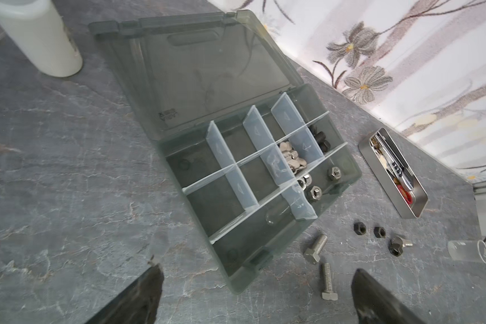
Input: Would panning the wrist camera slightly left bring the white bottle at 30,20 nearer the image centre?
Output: yes
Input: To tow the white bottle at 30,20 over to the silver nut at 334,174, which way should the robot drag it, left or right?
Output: right
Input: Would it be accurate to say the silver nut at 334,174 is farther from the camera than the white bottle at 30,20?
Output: yes
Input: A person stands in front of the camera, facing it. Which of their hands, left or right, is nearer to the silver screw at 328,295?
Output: left
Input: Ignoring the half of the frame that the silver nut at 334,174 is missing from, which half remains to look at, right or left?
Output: right
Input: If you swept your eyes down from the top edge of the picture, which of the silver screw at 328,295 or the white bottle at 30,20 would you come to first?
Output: the white bottle
